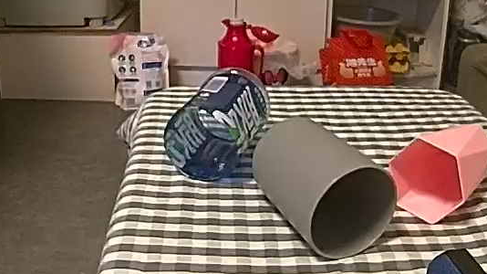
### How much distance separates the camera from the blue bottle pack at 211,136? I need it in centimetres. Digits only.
45.7

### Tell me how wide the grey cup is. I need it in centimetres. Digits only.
6.8

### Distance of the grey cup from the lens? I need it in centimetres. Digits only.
35.8

